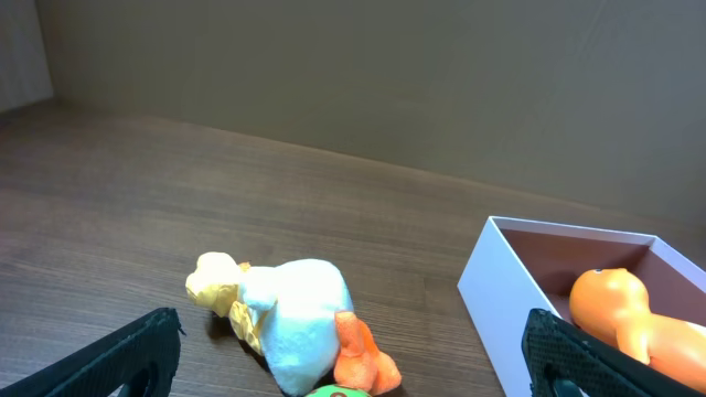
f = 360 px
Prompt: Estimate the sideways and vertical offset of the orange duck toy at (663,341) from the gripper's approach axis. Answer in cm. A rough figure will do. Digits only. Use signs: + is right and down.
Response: [25, 15]

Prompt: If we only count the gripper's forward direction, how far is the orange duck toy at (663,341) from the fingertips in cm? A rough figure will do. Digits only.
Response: 13

